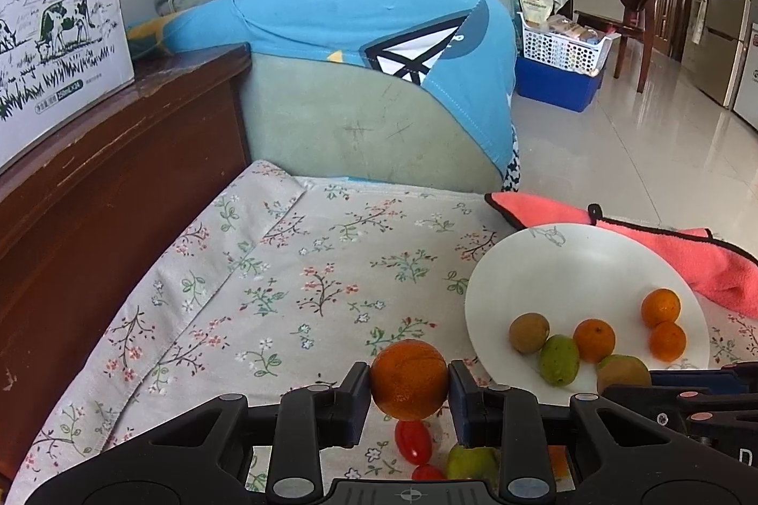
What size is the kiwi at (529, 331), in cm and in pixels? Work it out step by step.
Real span: about 2.7 cm
Endpoints: (529, 313), (529, 353)
Apparent span = 353 - 313 = 40 px
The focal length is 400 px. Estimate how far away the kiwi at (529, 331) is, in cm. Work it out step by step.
Depth = focal length * real span / apparent span = 400 * 2.7 / 40 = 27.0 cm
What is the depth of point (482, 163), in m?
0.430
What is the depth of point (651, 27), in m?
1.685
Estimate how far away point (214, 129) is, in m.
0.372
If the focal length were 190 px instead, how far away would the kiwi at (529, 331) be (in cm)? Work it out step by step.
Depth = focal length * real span / apparent span = 190 * 2.7 / 40 = 12.8 cm
